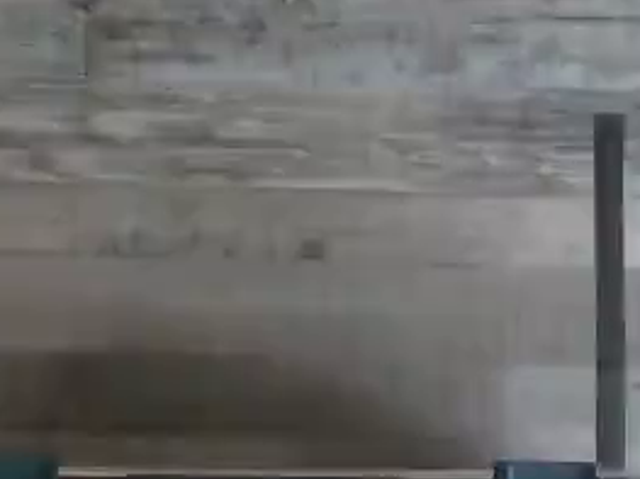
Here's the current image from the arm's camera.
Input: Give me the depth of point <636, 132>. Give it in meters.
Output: I'd estimate 1.010m.
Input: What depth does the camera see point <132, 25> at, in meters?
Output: Around 0.984m.
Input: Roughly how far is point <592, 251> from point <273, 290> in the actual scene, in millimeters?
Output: About 214mm.
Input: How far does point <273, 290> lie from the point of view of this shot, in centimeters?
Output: The camera is 98.7cm from point <273, 290>.
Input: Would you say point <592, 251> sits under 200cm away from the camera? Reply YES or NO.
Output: YES
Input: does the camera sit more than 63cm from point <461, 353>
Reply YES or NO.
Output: YES
